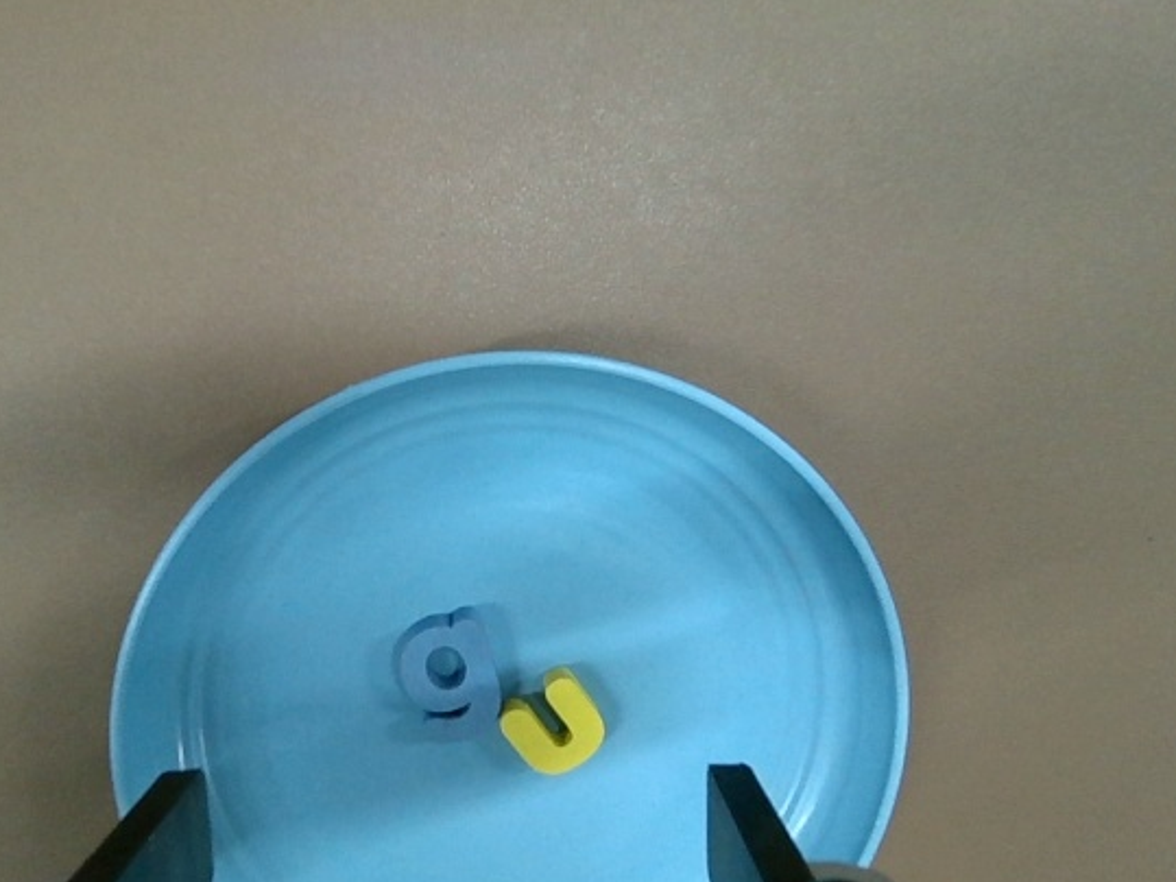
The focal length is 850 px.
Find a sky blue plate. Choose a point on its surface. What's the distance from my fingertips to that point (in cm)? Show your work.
Where the fingertips would meet: at (459, 778), depth ≈ 16.4 cm
Sky blue plate: at (751, 535), depth ≈ 21.8 cm
Ahead = object depth - fingertip depth = 21.8 - 16.4 = 5.4 cm
Right of the fingertips ≈ 7.2 cm
Down from the fingertips ≈ -4.3 cm
Straight-line distance = √(ahead² + right² + down²) = √(5.4² + 7.2² + (-4.3)²) = 10.0 cm
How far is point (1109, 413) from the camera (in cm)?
23.0
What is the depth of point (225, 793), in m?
0.219
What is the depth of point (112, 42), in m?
0.193
